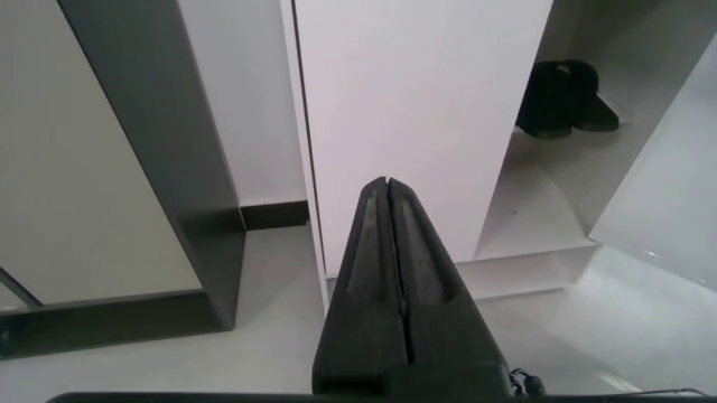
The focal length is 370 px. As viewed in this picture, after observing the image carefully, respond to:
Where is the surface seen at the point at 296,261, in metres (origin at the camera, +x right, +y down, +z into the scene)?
(-0.124, 0.106, 0.738)

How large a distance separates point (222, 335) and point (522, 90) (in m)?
0.58

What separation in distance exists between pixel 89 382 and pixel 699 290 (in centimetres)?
107.7

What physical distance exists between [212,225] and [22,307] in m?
0.27

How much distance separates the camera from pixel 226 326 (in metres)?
0.61

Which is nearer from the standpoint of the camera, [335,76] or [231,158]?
[335,76]

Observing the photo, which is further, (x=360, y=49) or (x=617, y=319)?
(x=617, y=319)

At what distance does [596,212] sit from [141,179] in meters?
0.64

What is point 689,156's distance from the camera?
1.488 ft

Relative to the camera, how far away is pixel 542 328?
25.10 inches

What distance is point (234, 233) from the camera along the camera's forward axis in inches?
27.90

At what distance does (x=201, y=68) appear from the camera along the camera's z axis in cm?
57.1

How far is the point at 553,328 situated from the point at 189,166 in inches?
25.59

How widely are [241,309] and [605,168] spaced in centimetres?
64.7

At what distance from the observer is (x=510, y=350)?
2.006 ft

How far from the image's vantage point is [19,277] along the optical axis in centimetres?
46.5

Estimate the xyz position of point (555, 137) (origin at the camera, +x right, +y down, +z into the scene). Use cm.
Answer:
(25.3, -9.2, 46.6)

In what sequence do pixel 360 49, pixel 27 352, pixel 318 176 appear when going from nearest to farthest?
pixel 360 49 → pixel 318 176 → pixel 27 352

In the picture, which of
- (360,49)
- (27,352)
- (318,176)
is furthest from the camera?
(27,352)

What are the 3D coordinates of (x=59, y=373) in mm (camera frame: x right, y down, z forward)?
(-471, 260, 573)

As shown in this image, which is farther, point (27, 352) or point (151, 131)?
point (27, 352)

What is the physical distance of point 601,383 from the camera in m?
0.57

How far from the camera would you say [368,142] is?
400mm
